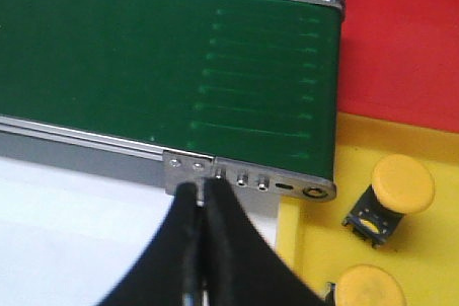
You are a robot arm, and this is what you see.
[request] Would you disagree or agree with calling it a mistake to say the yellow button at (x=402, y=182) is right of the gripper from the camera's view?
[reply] disagree
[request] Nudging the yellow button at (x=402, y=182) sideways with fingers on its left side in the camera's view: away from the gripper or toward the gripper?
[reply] away from the gripper
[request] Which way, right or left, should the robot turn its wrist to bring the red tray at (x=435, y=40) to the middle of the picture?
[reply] right
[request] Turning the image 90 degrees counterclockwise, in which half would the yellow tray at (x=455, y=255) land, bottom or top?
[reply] top
